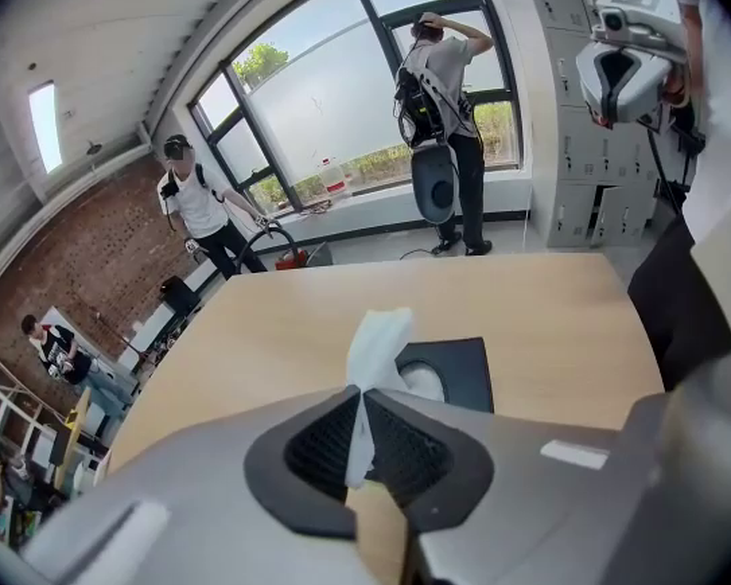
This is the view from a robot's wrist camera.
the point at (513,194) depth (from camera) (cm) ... 138
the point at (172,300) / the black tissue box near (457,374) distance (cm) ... 358
